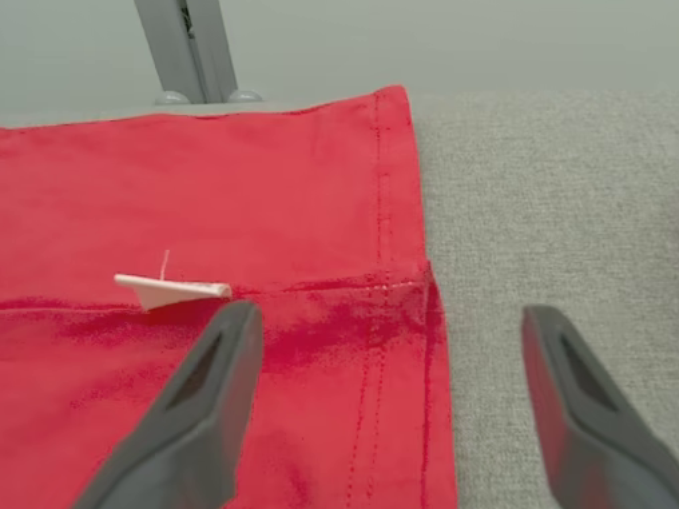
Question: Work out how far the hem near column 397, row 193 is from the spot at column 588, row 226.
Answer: ~2.9 in

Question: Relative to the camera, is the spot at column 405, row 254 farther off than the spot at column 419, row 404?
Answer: Yes.

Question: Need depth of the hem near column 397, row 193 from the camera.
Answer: The depth is 10.3 in.

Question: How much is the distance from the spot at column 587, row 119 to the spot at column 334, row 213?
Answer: 5.7 in or so.

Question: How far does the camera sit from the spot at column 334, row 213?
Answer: Roughly 10.2 in.

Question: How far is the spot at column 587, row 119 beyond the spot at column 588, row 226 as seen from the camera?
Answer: Just about 3.0 in.

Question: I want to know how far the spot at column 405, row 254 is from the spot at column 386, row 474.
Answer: That's roughly 3.4 in.

